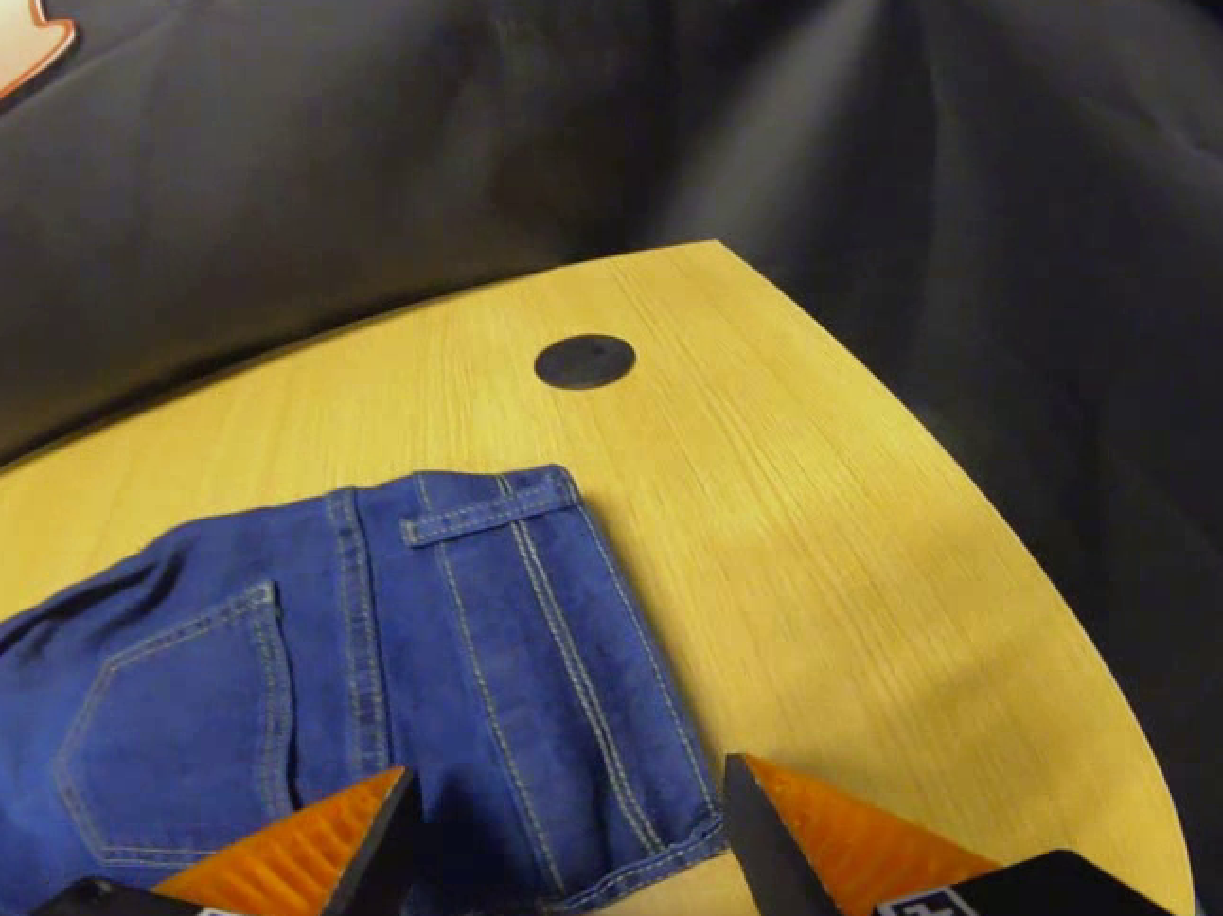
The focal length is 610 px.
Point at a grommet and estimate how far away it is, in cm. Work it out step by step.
Pixel: (584, 362)
Edge pixels: (534, 369), (635, 355)
Size in pixels = sqrt((635 - 534)^2 + (369 - 355)^2) = 102 px
Real size: about 5.7 cm
Depth = focal length * real size / size in pixels = 610 * 5.7 / 102 = 34.1 cm
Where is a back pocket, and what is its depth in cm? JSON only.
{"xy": [186, 714], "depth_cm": 19.1}
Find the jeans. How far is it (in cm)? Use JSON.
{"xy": [489, 638], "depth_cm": 19.9}
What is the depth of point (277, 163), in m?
0.298
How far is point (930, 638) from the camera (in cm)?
18.3
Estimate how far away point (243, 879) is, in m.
0.084
